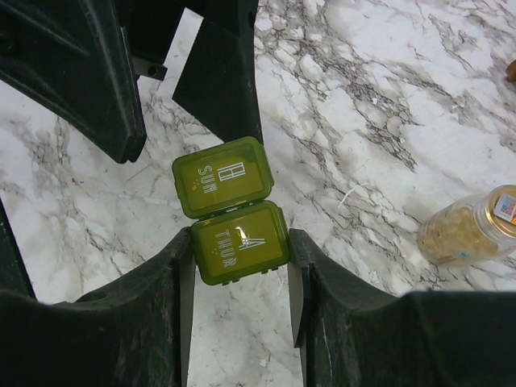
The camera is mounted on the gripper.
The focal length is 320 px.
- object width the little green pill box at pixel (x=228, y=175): 0.03 m
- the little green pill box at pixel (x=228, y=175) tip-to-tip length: 0.04 m
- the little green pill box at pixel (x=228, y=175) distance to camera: 0.14 m
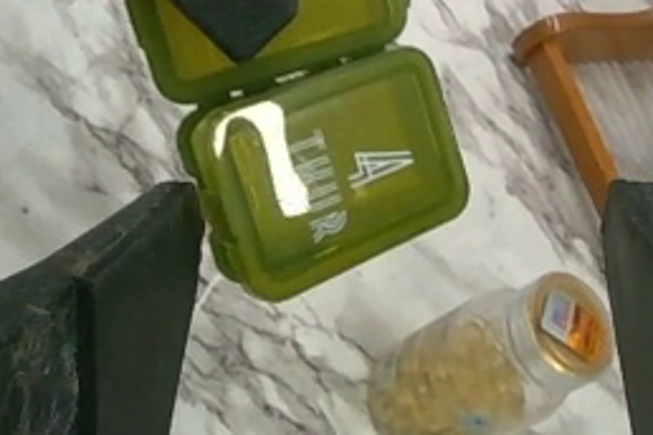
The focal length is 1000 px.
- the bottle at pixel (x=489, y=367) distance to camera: 0.35 m
